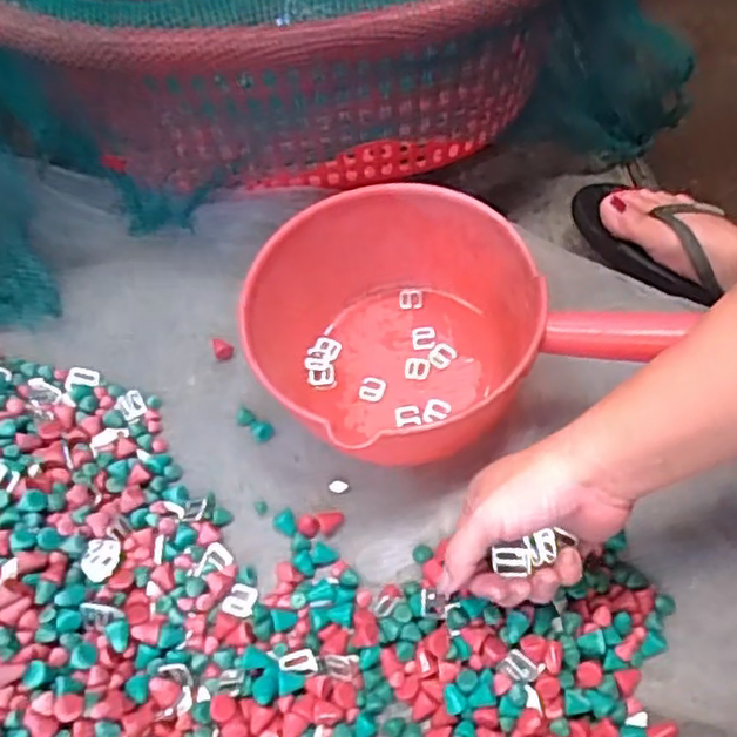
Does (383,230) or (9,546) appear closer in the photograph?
(9,546)

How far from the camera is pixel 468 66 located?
54.1 centimetres

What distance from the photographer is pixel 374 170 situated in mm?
645

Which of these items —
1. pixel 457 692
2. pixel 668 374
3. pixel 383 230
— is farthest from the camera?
pixel 383 230

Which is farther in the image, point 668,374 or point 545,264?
point 545,264

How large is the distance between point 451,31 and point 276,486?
323 mm

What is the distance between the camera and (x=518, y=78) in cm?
60.0

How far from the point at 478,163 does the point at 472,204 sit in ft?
0.58

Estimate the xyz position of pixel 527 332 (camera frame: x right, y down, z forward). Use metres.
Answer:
(0.114, -0.025, 0.528)

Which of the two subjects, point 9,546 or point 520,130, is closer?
point 9,546

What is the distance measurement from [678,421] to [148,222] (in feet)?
1.48

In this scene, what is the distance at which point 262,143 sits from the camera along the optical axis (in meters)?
0.57

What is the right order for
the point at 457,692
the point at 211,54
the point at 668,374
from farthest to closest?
the point at 211,54
the point at 457,692
the point at 668,374

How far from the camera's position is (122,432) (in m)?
0.55

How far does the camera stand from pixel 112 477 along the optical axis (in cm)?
53.0

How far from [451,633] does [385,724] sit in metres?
0.06

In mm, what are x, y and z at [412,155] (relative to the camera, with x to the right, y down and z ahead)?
(40, -181, 642)

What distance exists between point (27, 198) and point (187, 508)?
27.9 cm

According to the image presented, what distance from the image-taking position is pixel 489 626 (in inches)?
17.60

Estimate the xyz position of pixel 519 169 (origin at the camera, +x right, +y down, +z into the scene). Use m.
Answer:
(0.136, -0.176, 0.659)

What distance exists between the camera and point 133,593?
48.7cm

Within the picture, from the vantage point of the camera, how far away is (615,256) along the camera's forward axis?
1.872 ft

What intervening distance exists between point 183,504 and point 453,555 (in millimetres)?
206
